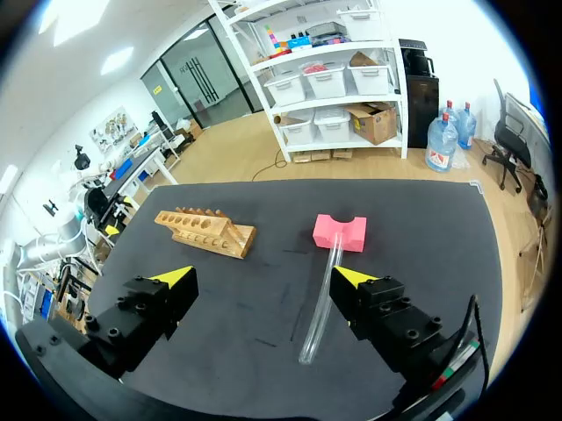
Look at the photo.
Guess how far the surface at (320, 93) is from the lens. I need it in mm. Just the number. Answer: 1172
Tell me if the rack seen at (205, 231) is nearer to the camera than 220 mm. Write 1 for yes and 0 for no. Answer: 0
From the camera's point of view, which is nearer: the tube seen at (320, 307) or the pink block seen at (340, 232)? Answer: tube
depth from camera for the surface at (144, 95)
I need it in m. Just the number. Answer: 3.48
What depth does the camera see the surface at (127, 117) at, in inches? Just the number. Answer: 129
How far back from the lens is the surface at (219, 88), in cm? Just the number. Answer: 312
